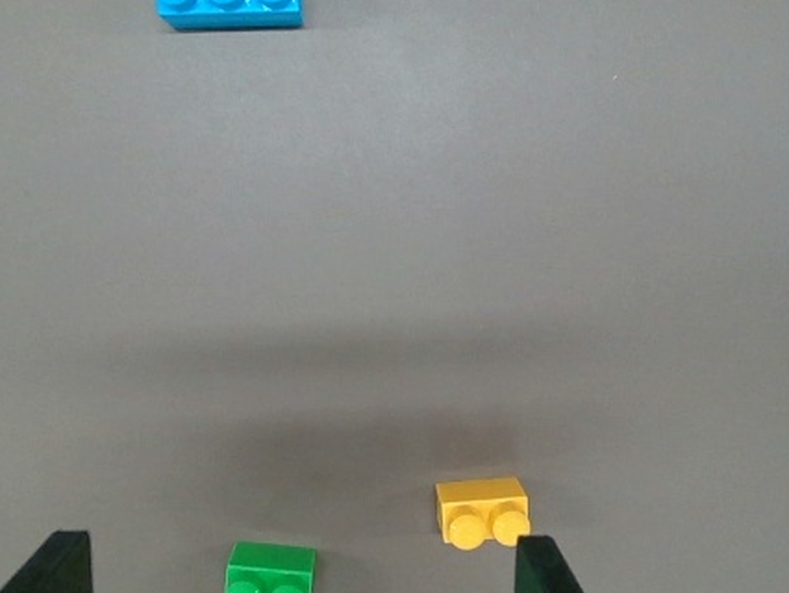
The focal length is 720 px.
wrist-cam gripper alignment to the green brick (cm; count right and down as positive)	-4.9, 18.5
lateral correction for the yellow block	right
